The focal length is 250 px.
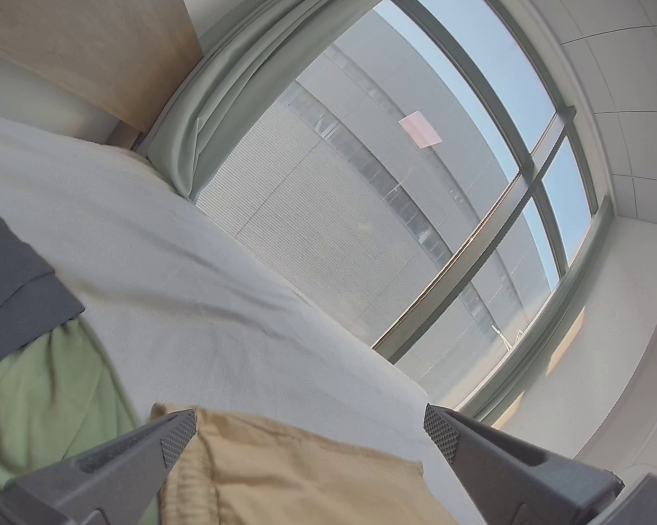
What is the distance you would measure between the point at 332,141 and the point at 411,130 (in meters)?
0.443

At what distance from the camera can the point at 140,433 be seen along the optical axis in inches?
2.05

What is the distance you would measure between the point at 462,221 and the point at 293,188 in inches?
40.16

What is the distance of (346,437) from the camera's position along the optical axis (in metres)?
0.307

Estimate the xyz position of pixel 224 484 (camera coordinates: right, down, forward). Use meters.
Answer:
(-0.058, 0.128, 0.099)

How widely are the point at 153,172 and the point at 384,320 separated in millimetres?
1335

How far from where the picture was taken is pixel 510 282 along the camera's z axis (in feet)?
5.060

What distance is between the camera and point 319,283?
47.99 inches

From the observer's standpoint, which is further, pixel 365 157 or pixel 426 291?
pixel 426 291

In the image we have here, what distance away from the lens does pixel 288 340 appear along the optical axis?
478mm

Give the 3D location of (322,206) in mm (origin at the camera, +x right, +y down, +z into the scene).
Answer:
(-26, -260, 1140)

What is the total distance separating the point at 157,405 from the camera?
0.130 meters

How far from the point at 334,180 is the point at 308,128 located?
10.33 inches

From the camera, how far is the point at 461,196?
1369mm

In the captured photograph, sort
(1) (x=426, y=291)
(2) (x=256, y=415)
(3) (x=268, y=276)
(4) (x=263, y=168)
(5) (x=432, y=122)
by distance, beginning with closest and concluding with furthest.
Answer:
(2) (x=256, y=415)
(3) (x=268, y=276)
(4) (x=263, y=168)
(5) (x=432, y=122)
(1) (x=426, y=291)

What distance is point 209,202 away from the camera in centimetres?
97.5

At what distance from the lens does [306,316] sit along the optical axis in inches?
30.81

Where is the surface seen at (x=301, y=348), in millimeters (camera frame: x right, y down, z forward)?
(-55, 182, 497)

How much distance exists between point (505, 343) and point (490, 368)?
239mm

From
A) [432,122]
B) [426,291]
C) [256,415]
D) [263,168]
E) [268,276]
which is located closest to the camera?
[256,415]

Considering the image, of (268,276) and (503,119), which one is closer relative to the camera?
(268,276)

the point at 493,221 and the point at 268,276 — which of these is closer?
the point at 268,276

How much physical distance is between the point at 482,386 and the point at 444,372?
44.6cm
